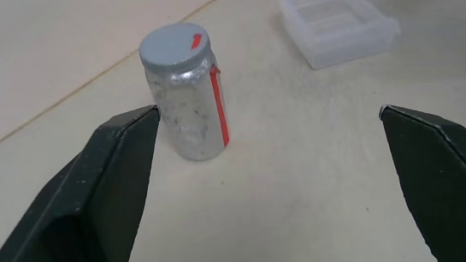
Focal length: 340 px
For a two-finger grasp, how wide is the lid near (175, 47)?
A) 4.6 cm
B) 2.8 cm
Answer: A) 4.6 cm
